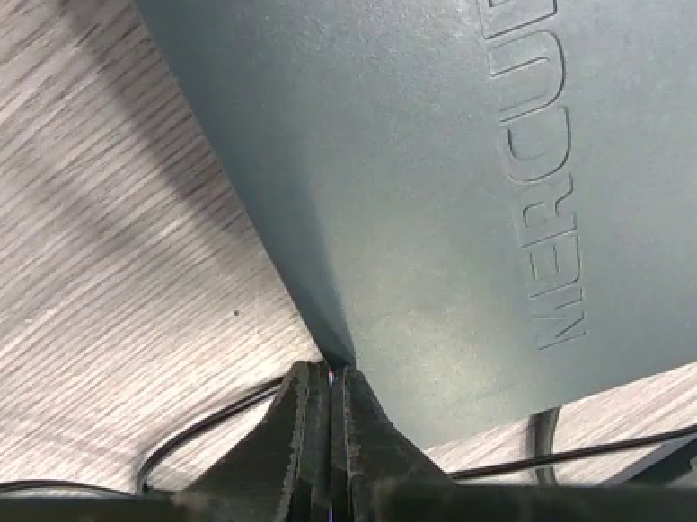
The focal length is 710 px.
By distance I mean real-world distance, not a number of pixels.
Query: How far is the spot at (275, 366) away from the spot at (683, 126)?
Result: It comes to 10.9 cm.
Query: The spot at (108, 0) is how far from the camera?
Result: About 11.3 cm.
Query: How far is the spot at (534, 95) from the spot at (406, 115)?
Result: Best guess: 2.0 cm.
Query: Guess how far the spot at (683, 126) is from the lens.
Result: It's about 11.5 cm away.
Query: What's the range from the camera to the spot at (275, 366)?
Result: That's 17.9 cm.
